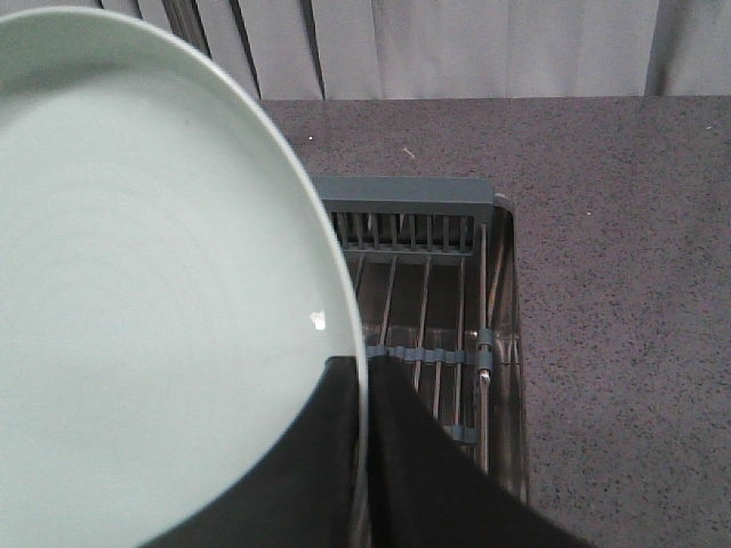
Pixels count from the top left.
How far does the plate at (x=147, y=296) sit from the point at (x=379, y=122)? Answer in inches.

Looks like 20.1 in.

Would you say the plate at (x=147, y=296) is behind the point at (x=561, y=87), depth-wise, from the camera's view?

No.

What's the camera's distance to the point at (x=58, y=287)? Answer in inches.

It's about 6.0 in away.

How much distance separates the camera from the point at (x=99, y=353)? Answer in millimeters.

148 mm, roughly.

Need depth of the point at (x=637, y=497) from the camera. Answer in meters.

Roughly 0.313 m from the viewpoint.

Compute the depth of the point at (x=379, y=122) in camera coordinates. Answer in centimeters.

Looks like 62.6 cm.

